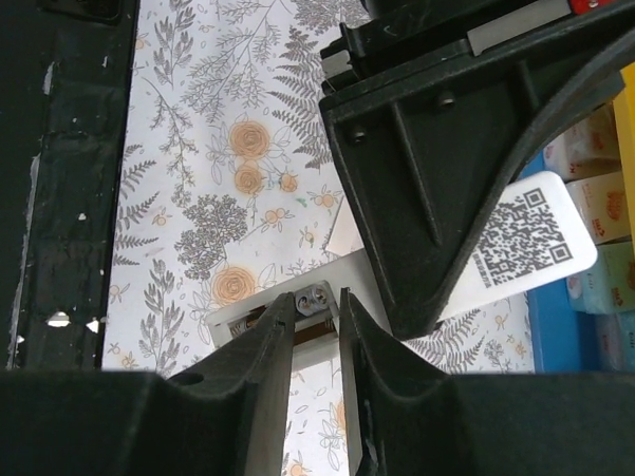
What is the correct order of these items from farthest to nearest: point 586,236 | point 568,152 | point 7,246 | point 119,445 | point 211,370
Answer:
point 568,152 → point 7,246 → point 586,236 → point 211,370 → point 119,445

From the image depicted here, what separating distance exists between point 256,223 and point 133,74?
0.181m

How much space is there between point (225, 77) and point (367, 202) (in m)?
0.328

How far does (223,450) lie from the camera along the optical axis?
0.055 meters

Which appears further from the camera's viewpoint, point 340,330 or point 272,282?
point 272,282

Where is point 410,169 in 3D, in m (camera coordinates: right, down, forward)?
(0.030, -0.022, 0.134)

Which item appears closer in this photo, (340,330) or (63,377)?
(63,377)

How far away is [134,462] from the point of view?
32mm

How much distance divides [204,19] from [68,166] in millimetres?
197

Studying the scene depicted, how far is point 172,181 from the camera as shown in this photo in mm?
389

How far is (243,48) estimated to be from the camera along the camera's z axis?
426 mm

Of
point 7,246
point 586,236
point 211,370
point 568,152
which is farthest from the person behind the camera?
point 568,152

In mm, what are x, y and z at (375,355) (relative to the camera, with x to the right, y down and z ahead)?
(12, 25, 88)

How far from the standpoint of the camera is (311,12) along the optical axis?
0.453m

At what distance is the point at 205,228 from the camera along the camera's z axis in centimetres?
39.0

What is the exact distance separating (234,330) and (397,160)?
0.095 meters

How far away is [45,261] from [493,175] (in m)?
0.367

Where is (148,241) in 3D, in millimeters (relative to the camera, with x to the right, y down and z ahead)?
(-153, 3, 375)

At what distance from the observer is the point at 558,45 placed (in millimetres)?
117

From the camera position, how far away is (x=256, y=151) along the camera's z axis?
0.413 m

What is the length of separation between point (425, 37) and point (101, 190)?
1.105ft

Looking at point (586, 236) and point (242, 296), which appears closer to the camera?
point (586, 236)

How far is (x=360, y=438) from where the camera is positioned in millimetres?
78
